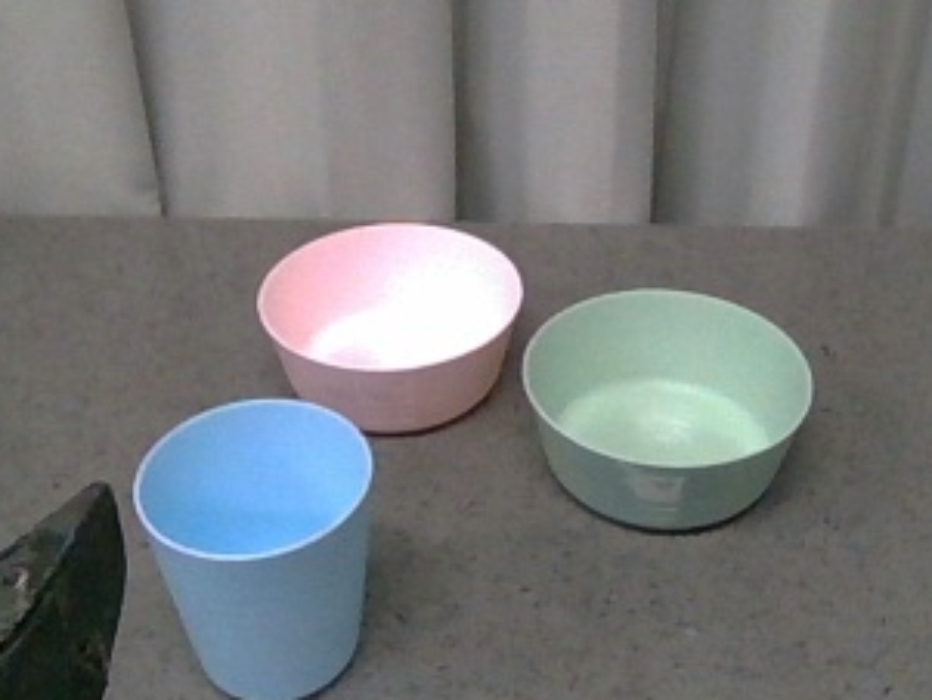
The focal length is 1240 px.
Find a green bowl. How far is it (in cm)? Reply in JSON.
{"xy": [670, 398], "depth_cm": 55.4}
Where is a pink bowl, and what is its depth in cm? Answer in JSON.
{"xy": [388, 320], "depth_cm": 60.9}
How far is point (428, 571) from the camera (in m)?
0.473
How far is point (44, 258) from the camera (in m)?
0.681
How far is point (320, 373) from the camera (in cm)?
52.1
